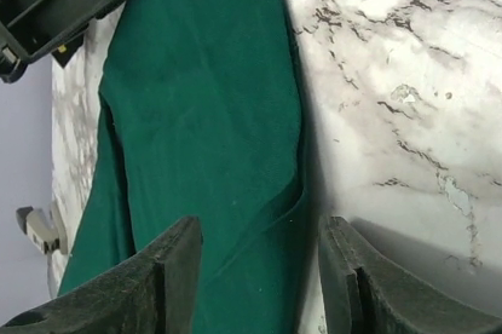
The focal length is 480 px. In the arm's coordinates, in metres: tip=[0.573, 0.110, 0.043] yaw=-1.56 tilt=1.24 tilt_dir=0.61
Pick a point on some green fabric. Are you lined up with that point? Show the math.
Green fabric: at (202, 132)
Going straight down, the gripper lands at: (316, 220)
Gap right in the picture ≈ -0.091 m
Gap up in the picture ≈ 0.036 m
Picture right, in the arm's axes = (cos(yaw), sin(yaw)) = (cos(-1.56), sin(-1.56)) = (0.011, -1.000)
Picture up, in the arm's axes = (-sin(yaw), cos(yaw)) = (1.000, 0.011)
Move = gap right × picture right + gap up × picture up = -0.091 × (0.011, -1.000) + 0.036 × (1.000, 0.011) = (0.035, 0.091) m
Goal = tip + move = (0.573, 0.110) + (0.035, 0.091) = (0.608, 0.201) m
Distance to move = √(0.035² + 0.091²) = 0.097 m
Lined up (within 0.02 m)? 0.097 ≥ 0.02, so no
